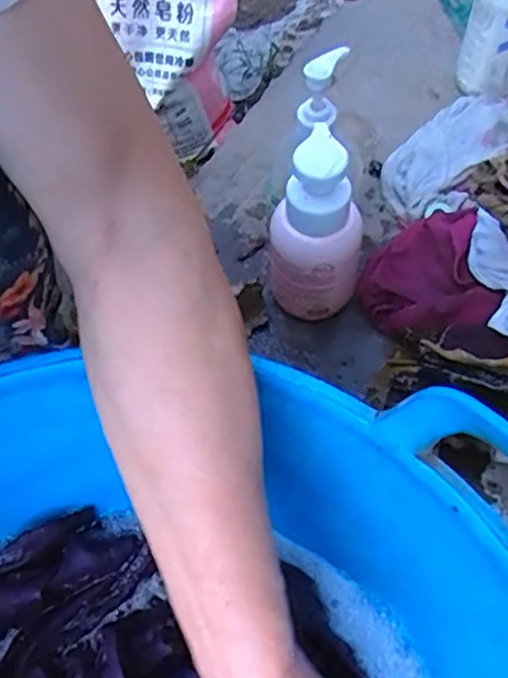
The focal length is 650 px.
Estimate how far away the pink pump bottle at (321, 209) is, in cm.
48.9
